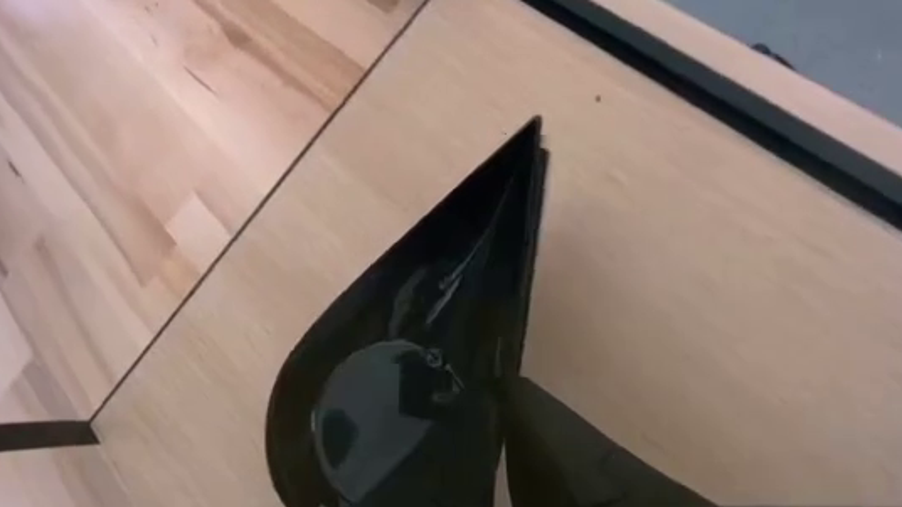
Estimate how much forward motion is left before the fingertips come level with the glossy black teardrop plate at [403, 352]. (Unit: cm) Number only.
1.1

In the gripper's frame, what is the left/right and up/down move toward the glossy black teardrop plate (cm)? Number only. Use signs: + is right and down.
[-2.1, -0.5]

